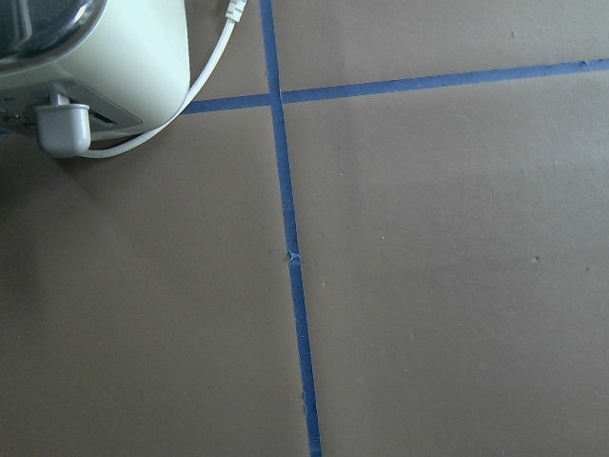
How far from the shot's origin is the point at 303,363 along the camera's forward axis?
1.237ft

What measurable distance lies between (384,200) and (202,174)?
0.511 feet

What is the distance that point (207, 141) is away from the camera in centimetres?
37.2

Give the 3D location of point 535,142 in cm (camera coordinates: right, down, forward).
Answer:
(19.7, -7.6, 37.8)

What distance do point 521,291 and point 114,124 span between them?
351mm

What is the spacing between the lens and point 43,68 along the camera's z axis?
0.666 ft

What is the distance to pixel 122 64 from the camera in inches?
9.47

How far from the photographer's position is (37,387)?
1.219 feet

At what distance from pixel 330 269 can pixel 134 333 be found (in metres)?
0.174

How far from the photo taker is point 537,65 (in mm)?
377

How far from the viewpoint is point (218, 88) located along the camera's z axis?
14.60 inches

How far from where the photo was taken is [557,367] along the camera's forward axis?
0.382 m

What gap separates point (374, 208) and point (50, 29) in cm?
25.9

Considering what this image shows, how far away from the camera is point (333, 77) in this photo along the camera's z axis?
1.224 feet

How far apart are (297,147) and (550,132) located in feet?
0.712

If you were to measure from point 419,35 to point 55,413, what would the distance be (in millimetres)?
443

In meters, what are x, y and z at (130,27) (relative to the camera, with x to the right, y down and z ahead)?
(-0.091, -0.107, 0.231)

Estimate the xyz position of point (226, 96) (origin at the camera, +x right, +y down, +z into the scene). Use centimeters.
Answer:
(-6.5, -11.3, 37.1)
